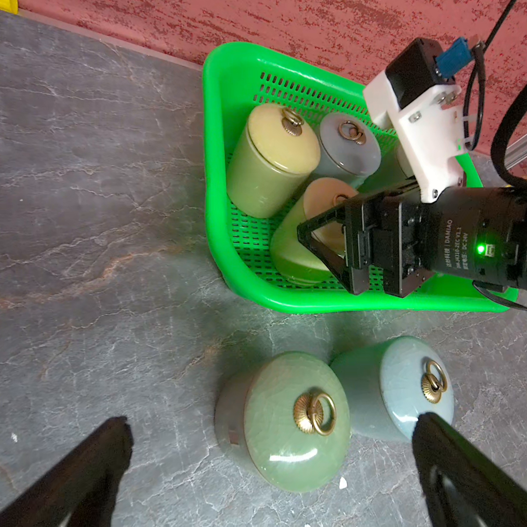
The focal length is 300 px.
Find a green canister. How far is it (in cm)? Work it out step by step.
Location: (292, 424)
Edges: (254, 464), (329, 367)
Size in pixels = sqrt((329 - 254)^2 + (464 - 367)^2) = 123 px
Actual size ≈ 7.7 cm
Distance = focal length * actual size / size in pixels = 300 * 7.7 / 123 = 18.8 cm
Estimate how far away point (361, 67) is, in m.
0.48
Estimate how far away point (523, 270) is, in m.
0.16
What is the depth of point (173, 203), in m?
0.31
